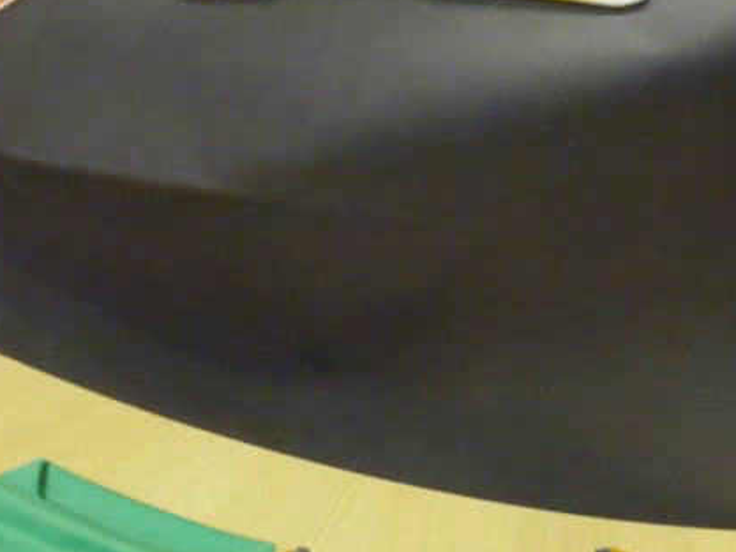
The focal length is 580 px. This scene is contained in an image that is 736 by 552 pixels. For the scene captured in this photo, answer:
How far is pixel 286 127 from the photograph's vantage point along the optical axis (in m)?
0.351

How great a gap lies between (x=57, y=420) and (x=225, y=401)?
137 millimetres

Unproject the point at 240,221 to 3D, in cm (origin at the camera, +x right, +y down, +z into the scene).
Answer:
(-8.7, -4.2, 37.5)

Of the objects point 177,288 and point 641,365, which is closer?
point 641,365

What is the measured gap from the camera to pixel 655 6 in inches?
10.32

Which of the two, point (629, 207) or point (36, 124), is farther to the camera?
point (36, 124)

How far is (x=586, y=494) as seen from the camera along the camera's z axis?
339 mm

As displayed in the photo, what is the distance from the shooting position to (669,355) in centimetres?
30.3

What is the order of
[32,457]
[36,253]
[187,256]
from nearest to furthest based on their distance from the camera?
[32,457], [187,256], [36,253]

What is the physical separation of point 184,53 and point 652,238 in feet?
1.150

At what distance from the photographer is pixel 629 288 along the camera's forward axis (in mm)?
305

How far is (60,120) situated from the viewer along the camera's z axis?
41.0 cm

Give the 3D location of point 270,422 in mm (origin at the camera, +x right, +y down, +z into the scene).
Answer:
(-76, 123, 408)

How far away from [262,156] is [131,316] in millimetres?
185

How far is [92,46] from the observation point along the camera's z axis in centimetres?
39.7

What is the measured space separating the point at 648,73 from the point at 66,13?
47.7 centimetres

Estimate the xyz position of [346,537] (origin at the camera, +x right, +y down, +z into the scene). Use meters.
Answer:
(-0.017, 0.167, 0.289)

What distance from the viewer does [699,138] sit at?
10.67 inches

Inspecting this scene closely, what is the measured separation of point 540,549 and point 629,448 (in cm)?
9.7

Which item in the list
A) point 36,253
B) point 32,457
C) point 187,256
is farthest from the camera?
point 36,253

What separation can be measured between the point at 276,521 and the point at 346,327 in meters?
0.148

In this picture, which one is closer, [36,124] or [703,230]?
[703,230]

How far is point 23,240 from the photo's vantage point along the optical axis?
0.445m
